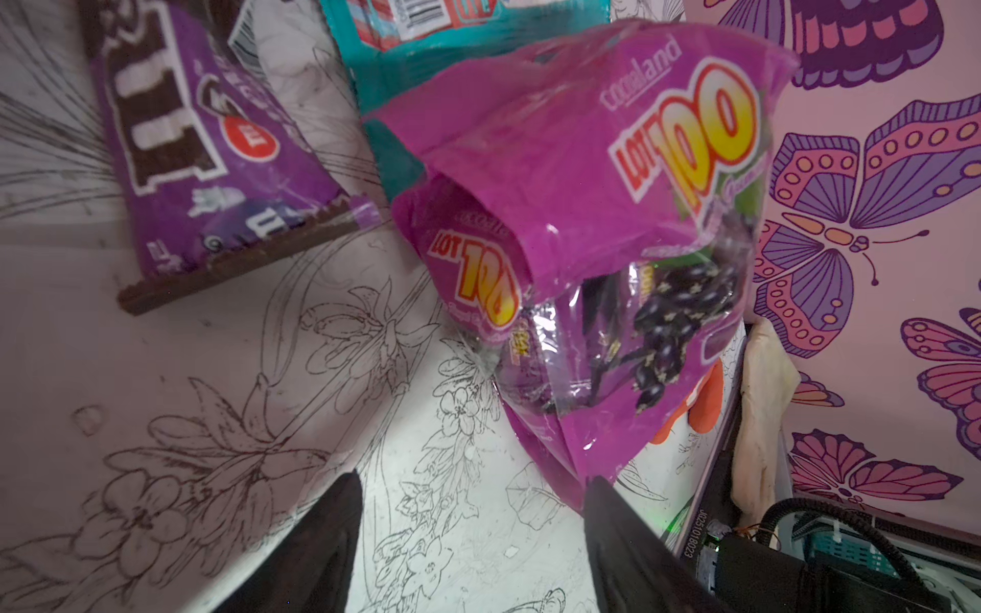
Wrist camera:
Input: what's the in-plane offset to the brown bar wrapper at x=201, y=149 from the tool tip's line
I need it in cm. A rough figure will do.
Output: 6 cm left and 8 cm up, then it's aligned.
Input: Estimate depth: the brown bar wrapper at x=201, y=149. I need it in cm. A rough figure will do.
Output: About 7 cm.
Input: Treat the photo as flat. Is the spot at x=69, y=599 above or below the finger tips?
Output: In the photo, the spot at x=69, y=599 is below the finger tips.
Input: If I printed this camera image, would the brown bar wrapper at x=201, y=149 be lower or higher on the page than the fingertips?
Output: In the camera image, the brown bar wrapper at x=201, y=149 appears higher than the fingertips.
